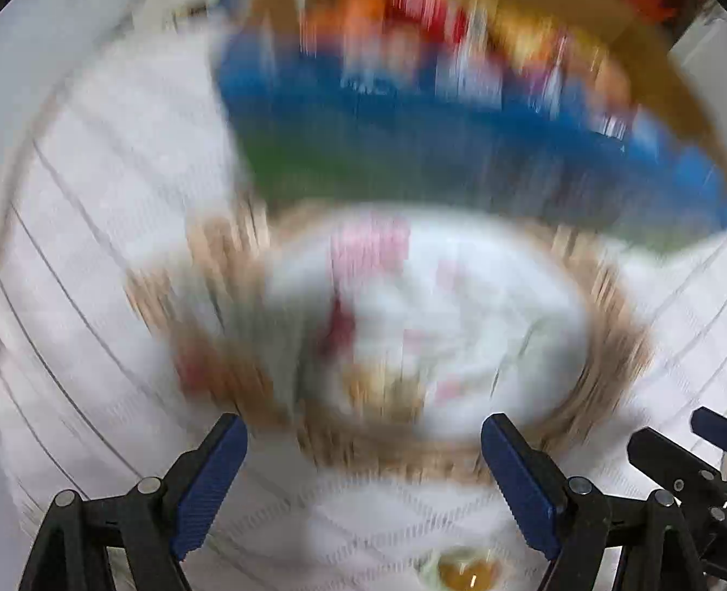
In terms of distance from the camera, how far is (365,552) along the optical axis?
16.5 centimetres

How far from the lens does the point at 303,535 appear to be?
164 millimetres

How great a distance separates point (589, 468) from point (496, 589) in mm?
118

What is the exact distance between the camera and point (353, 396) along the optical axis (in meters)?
0.174

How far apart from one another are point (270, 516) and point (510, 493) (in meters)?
0.153

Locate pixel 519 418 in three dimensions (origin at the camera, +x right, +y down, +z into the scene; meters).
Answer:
(0.094, 0.073, 0.177)

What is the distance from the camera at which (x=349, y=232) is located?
182 millimetres

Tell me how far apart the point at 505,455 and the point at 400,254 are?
0.122 meters

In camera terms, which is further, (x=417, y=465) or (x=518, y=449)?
(x=417, y=465)

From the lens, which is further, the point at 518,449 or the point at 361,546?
the point at 361,546

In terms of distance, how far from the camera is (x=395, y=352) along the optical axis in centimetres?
17.7

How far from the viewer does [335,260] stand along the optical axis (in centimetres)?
18.0

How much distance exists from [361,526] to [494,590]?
13.2 cm

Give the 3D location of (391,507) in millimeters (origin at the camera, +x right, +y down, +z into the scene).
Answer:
(17, 125, 170)

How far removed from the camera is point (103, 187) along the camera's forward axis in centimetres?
15.1

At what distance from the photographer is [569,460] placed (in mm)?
175
